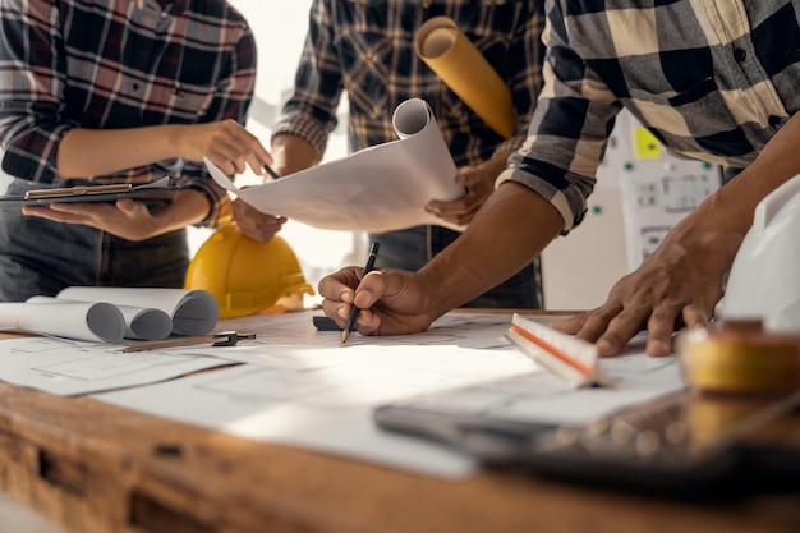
> please estimate depth for the yellow hard hat at pixel 246,272
I need it in metres. No need to be exact.
Its depth is about 2.2 m.
> How far off is the yellow hard hat at pixel 246,272 from the rolled blueprint at pixel 368,180 (metres)? No need to be exact.
Estimated: 0.4 m.
